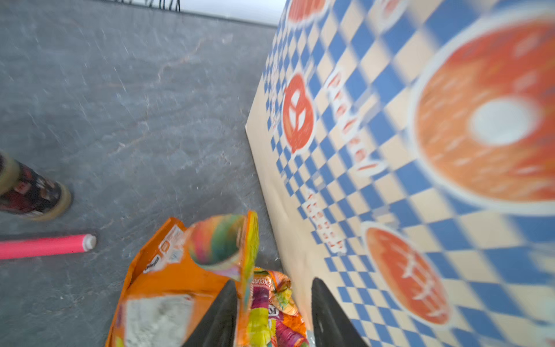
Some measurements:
the pink marker side-to-side offset from the jaws	left by 211mm
the pink marker ahead of fingertips along the approach axis	76mm
